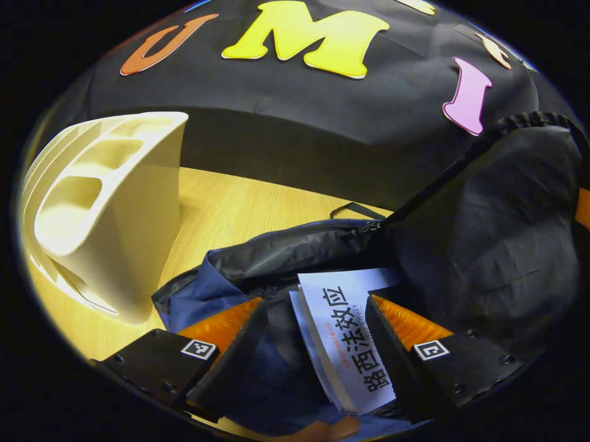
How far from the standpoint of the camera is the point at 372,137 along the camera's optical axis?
1.269 ft

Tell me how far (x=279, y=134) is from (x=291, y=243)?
0.316 m

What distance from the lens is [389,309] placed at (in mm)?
112

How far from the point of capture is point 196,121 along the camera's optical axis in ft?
1.162

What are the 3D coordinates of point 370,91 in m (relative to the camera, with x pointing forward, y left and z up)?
(0.325, -0.161, 0.340)

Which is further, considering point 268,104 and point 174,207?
point 268,104

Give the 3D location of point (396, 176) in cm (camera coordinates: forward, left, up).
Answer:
(45.2, -26.3, 13.6)

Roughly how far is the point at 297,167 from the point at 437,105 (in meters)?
0.407

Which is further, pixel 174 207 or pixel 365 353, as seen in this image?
pixel 174 207

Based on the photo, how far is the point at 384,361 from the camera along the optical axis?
78mm

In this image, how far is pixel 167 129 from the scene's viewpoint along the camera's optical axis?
0.154m

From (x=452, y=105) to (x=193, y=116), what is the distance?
2.060 ft

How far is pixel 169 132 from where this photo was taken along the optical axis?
6.01 inches

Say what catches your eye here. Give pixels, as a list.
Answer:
- book (349,344)

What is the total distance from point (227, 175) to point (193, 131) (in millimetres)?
159

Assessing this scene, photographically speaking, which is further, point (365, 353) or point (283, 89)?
point (283, 89)

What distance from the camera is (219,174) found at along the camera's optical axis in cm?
45.5

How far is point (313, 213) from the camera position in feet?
1.359
